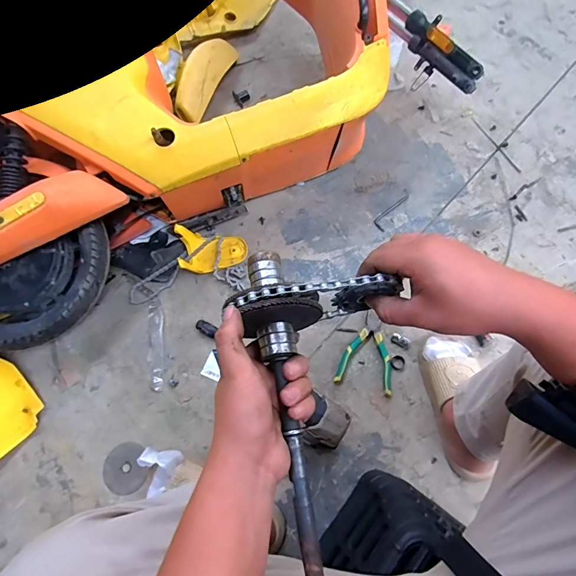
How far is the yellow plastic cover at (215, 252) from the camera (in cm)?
91.7
